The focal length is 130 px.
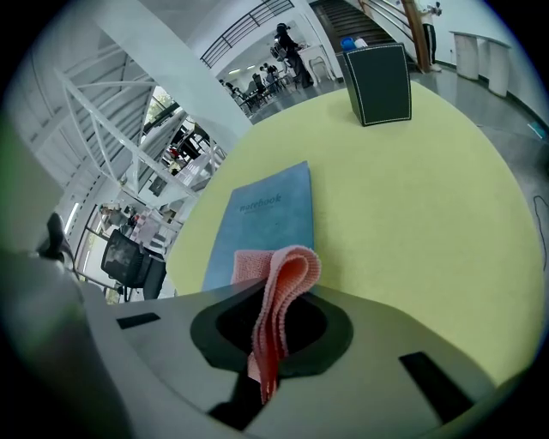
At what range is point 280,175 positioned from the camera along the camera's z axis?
183 millimetres

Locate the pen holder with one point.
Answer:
(377, 83)

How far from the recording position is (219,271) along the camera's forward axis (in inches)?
6.13

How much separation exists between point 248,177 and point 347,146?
0.189m

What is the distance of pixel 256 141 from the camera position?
13.86 inches

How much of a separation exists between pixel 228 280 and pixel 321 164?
19.6 cm

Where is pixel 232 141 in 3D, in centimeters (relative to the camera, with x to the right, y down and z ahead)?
(-33.5, -56.3, 88.8)

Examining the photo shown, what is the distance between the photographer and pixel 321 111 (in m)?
0.257

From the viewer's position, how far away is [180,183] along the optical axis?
2.435ft

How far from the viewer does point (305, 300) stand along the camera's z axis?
69 mm

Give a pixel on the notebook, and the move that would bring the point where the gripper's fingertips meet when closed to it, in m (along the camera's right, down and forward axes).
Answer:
[268, 214], offset (-0.003, -0.054, 0.052)

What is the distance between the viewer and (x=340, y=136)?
17.8 cm

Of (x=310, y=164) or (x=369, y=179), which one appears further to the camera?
(x=310, y=164)

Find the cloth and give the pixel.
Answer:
(280, 279)

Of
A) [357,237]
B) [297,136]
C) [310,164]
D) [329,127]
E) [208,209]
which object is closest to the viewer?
[357,237]

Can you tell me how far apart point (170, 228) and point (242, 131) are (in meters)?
2.173

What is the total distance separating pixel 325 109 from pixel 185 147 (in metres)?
3.912

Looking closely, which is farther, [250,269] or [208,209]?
[208,209]

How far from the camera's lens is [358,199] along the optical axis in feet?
0.388

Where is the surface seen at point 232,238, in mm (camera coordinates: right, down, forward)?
(-59, 32, 173)
